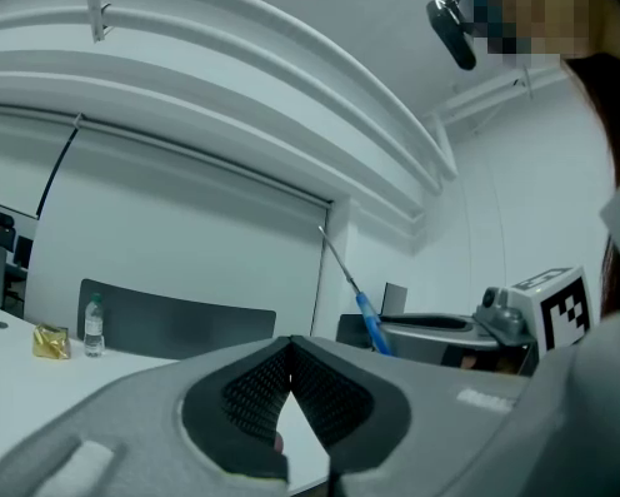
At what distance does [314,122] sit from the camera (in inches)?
41.98

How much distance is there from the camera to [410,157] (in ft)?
3.892

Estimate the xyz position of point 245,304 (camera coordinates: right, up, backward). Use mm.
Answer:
(-373, -332, -1041)

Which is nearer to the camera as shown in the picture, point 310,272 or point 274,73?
point 274,73

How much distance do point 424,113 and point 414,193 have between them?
97.7 centimetres

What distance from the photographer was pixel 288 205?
1.259 metres

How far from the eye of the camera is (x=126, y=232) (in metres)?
0.706

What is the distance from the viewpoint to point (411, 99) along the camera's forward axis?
155.5 centimetres

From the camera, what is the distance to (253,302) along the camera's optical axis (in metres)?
1.068

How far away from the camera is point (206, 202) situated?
0.958 metres

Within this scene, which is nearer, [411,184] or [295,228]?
[295,228]

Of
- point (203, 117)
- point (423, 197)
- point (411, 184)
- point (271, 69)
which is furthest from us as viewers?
point (423, 197)

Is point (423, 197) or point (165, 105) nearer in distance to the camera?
point (165, 105)

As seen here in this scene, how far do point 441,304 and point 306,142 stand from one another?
5.964 feet

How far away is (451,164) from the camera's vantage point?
4.035 feet

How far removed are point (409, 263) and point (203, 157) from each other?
1.981 metres

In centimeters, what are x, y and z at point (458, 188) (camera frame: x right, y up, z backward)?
(156.8, 61.9, -167.7)

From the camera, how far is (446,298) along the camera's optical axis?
1.559 meters

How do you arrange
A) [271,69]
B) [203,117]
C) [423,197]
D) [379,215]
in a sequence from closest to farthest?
[271,69], [203,117], [379,215], [423,197]

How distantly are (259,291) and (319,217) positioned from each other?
694 mm

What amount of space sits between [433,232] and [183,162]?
222.3 cm

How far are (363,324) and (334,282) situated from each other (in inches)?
13.68

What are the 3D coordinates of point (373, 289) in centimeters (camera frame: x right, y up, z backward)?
(50.2, -32.8, -145.4)
